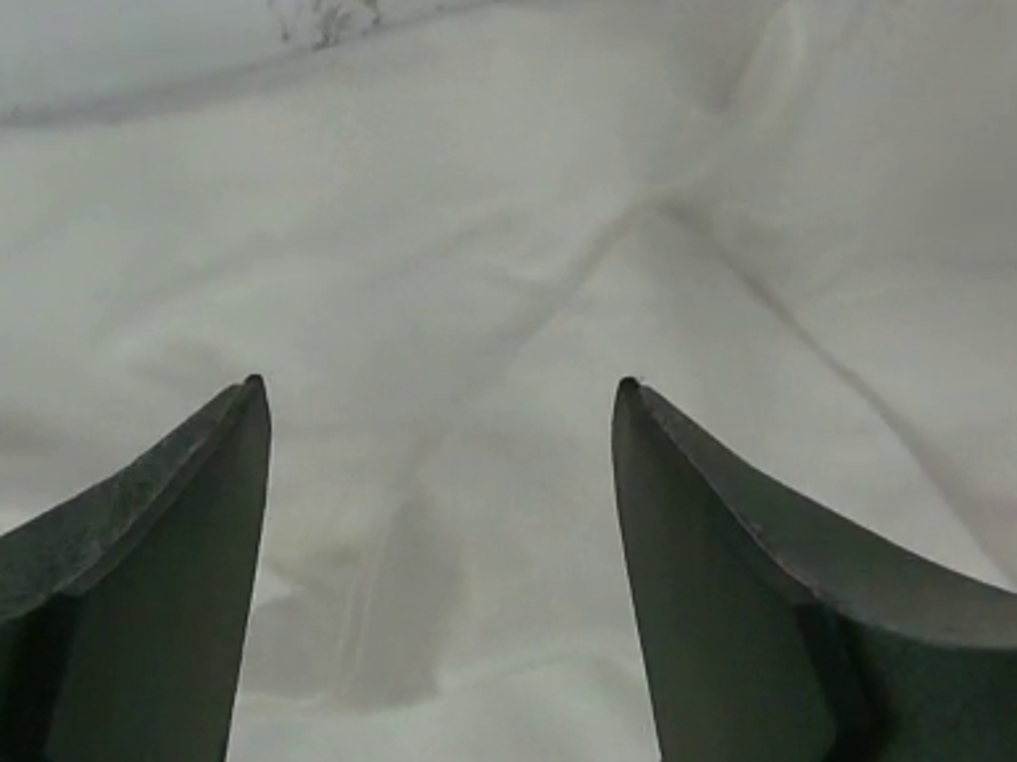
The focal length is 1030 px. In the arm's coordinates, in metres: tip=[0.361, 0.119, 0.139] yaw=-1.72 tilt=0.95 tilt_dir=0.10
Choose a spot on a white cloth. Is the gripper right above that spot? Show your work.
White cloth: pixel (815, 188)
Going straight down, the gripper lands at: (599, 366)
Gap right in the picture ≈ 0.054 m
Gap up in the picture ≈ 0.044 m
Picture right, in the arm's axes = (cos(yaw), sin(yaw)) = (cos(-1.72), sin(-1.72)) = (-0.149, -0.989)
Picture up, in the arm's axes = (-sin(yaw), cos(yaw)) = (0.989, -0.149)
Move = gap right × picture right + gap up × picture up = 0.054 × (-0.149, -0.989) + 0.044 × (0.989, -0.149) = (0.035, -0.060) m
Target = tip + move = (0.361, 0.119) + (0.035, -0.060) = (0.396, 0.059) m
Length of the move = √(0.035² + (-0.060)²) = 0.069 m
Lined up (within 0.02 m)? 0.069 ≥ 0.02, so no
